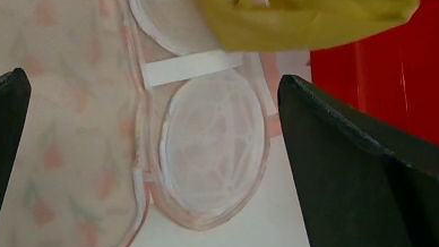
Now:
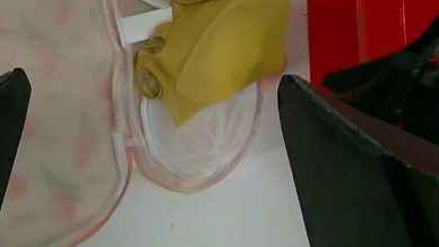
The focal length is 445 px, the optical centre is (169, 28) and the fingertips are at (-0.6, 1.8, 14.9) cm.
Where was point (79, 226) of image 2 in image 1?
out of view
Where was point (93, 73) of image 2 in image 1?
[118, 111]
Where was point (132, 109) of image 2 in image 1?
[152, 147]
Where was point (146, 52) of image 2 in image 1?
[166, 96]
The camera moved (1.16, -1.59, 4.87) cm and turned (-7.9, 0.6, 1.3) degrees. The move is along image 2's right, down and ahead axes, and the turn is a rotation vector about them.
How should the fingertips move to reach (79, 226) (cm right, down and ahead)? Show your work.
In image 1: out of view, so can't triangulate
Depth by eye ≈ 35.4 cm
Right of the camera = (x - centre x) * depth / focal length = (79 - 169) * 35.4 / 445 = -7.2 cm
Down from the camera = (y - centre y) * depth / focal length = (226 - 28) * 35.4 / 445 = 15.8 cm
From the fingertips = (right, down, depth) - fingertips = (-7.2, 15.8, 35.4) - (-0.6, 1.8, 14.9) = (-6.6, 14.0, 20.5) cm
Would the fingertips close on that exact spot? no
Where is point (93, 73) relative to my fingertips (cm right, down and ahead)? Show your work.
In image 1: (118, 111)
Lens distortion: small
Corrected for the turn = (118, 111) rotated by (7.9, -0.6, -1.3) degrees = (115, 50)
Disparity in y = 50 - 73 = -23 px
Pixels from centre = 50 - 28 = 22 px
Depth = (focal length * move down - pixels from centre * move ahead) / disparity = (445 * (-1.59) - 22 * 4.87) / (-23) = (-707.55 - 107.14) / (-23) = -814.69 / (-23) = 35.4 cm
Right of the camera = (x - centre x) * depth / focal length = (93 - 169) * 35.4 / 445 = -6.0 cm
Down from the camera = (y - centre y) * depth / focal length = (73 - 28) * 35.4 / 445 = 3.6 cm
From the fingertips = (right, down, depth) - fingertips = (-6.0, 3.6, 35.4) - (-0.6, 1.8, 14.9) = (-5.4, 1.8, 20.5) cm
Would the fingertips close on that exact spot? no
